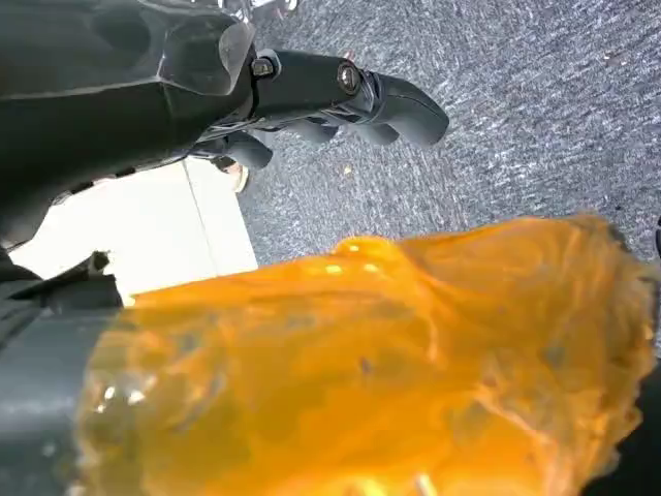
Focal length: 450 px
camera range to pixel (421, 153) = 75.8 cm
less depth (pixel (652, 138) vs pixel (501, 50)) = pixel (652, 138)
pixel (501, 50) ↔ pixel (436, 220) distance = 27.8 cm
